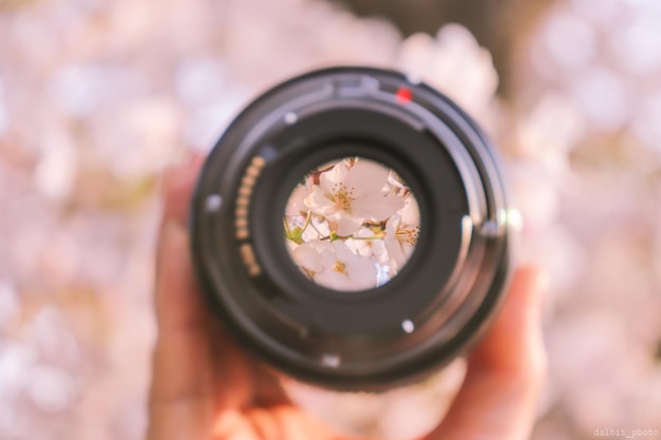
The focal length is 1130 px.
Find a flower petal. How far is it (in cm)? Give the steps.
Position in the image: (377, 206)
Opposite edges: (352, 209), (403, 203)
Span in pixels = √((403 - 352)² + (209 - 203)²) = 51 px
Real span ≈ 1.4 cm
Depth = focal length · real span / span in pixels = 1130 · 1.4 / 51 = 31.0 cm
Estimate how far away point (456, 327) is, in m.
0.275
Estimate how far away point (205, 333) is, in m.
0.295
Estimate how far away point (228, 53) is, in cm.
41.2
